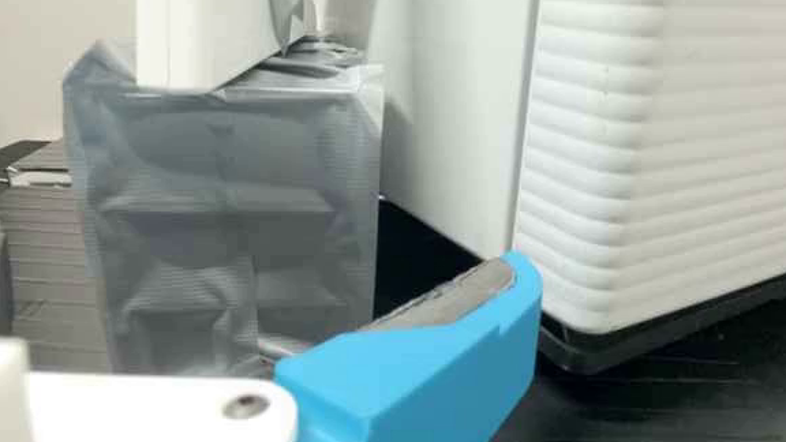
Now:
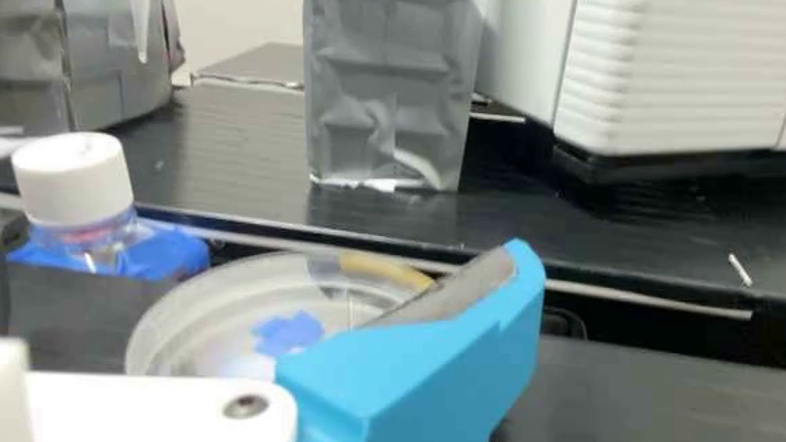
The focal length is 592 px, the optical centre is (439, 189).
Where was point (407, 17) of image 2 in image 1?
[252, 137]
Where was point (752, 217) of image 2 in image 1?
out of view
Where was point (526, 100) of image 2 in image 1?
[460, 227]
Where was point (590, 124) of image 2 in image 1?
[569, 291]
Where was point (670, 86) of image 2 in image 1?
[686, 221]
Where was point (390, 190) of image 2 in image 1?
hidden
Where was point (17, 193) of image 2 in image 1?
out of view
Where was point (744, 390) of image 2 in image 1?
out of view
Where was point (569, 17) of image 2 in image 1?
[518, 117]
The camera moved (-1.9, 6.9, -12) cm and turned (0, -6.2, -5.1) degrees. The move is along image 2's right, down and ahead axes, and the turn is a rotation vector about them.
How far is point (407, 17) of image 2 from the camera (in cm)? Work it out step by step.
In image 1: (252, 137)
Lens distortion: small
With the camera's turn undone = (252, 137) rotated by (0, 6.2, 5.1) degrees = (325, 125)
Disparity in y = 125 - 17 = 108 px
Pixels from centre = 125 - 189 = -64 px
Depth = (focal length * move down - pixels from centre * move ahead) / disparity = (592 * 6.9 - (-64) * (-12)) / 108 = (4084.8 - 768) / 108 = 3316.8 / 108 = 30.7 cm
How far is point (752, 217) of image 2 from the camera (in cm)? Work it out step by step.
In image 1: out of view, so can't triangulate
Depth ~ 33.9 cm
